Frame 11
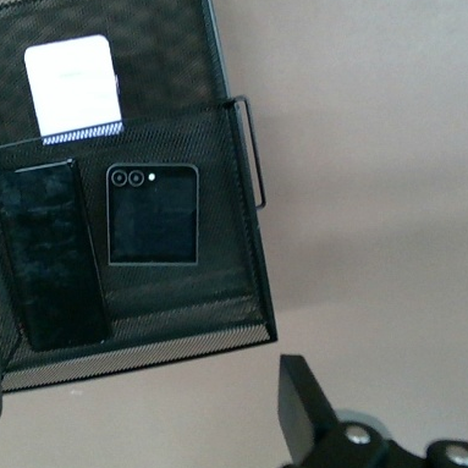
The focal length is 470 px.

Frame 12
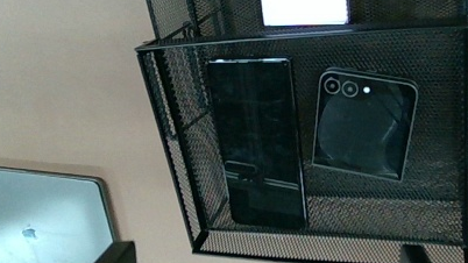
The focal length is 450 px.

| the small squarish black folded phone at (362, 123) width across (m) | 0.069 |
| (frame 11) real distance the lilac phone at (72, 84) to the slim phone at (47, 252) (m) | 0.143 |
